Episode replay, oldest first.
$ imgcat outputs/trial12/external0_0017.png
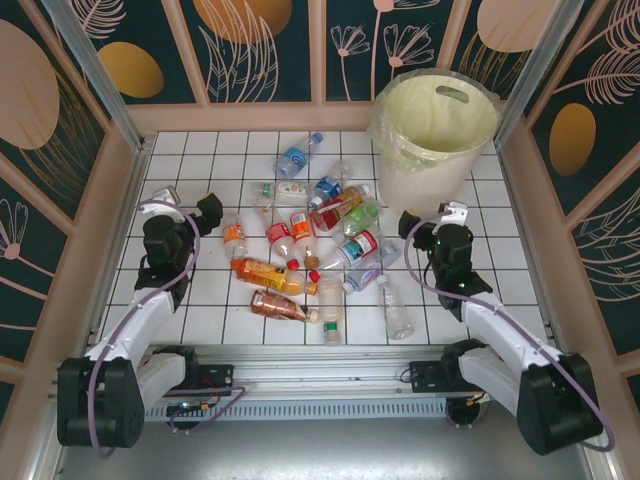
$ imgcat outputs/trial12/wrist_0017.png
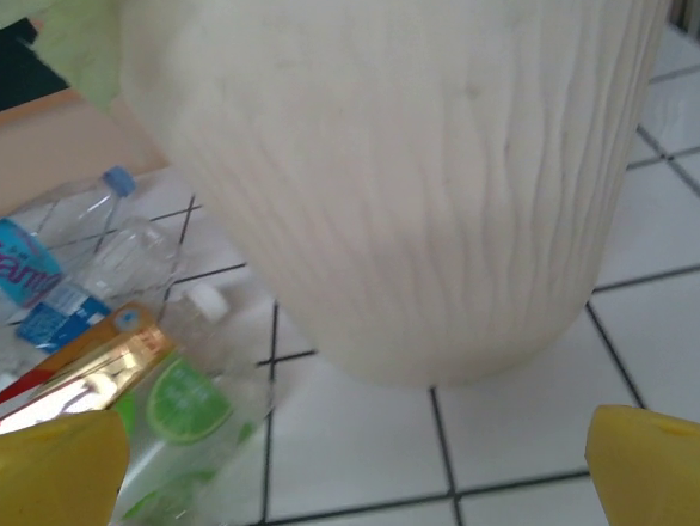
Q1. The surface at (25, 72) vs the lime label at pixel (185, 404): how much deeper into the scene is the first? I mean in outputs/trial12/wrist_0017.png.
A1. about 8.8 inches

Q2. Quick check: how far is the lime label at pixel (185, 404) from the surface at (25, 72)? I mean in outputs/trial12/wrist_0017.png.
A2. about 16.7 inches

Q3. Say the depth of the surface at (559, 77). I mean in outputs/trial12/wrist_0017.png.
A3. about 5.7 inches

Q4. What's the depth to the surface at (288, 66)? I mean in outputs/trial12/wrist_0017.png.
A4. about 4.8 inches

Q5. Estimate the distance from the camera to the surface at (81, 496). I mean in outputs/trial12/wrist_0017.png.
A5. about 3.1 inches

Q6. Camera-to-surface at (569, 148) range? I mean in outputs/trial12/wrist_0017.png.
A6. about 6.5 inches

